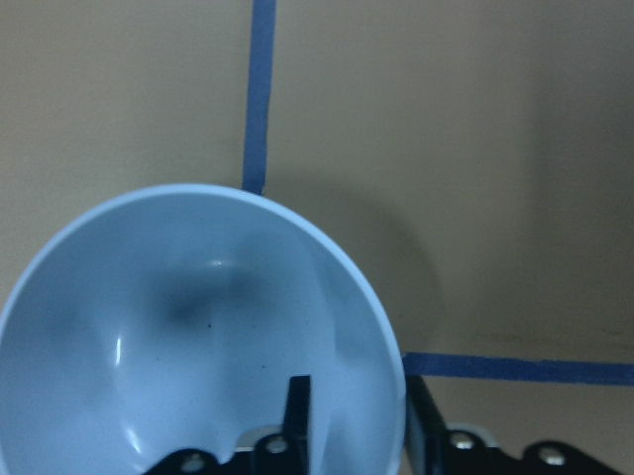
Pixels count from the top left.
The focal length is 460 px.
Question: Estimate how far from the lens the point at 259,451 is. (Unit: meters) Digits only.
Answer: 0.110

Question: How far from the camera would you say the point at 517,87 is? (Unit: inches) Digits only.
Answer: 7.8

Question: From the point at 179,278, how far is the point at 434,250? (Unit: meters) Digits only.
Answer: 0.109

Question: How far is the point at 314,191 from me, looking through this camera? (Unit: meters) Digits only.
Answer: 0.201

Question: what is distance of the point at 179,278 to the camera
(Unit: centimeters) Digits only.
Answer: 18.8

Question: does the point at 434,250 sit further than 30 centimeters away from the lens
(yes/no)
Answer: no

